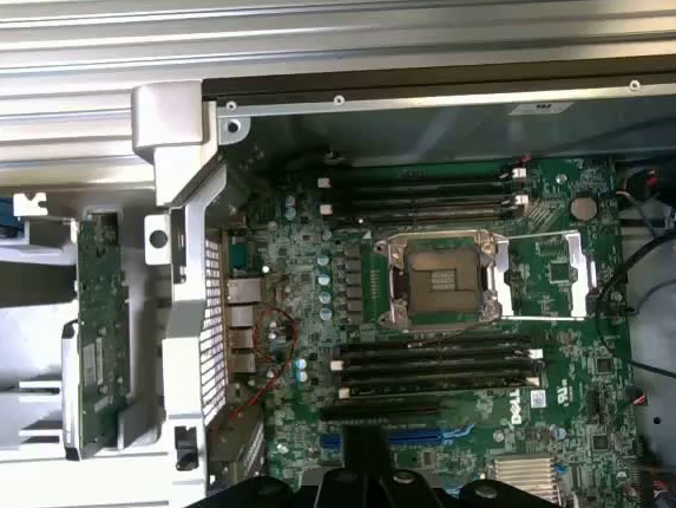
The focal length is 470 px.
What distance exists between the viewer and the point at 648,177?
0.340 metres

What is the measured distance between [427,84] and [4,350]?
1.237 feet

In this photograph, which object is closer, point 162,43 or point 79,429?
point 79,429

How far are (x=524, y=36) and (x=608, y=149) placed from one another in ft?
0.403

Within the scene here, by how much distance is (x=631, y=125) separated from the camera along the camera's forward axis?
0.298m

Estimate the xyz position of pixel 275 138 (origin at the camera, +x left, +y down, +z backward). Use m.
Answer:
(0.035, -0.064, -0.258)

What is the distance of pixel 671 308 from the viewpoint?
0.377 m

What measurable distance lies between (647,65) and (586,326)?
0.207 metres

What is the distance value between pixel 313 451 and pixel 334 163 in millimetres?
220

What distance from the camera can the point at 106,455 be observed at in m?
0.363

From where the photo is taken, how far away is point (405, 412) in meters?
0.352

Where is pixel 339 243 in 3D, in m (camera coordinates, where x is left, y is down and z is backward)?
(-0.001, -0.008, -0.361)

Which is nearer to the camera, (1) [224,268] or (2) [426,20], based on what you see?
(1) [224,268]

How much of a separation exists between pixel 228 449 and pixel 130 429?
120 millimetres

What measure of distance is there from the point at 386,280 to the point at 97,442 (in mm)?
233

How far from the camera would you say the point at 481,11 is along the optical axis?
39.8cm

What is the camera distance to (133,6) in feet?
1.274

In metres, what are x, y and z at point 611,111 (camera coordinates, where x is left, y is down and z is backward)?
(-0.148, -0.077, -0.255)

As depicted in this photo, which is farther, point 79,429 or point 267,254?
point 267,254

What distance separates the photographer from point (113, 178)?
0.379 m

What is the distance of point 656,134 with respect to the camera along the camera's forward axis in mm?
314
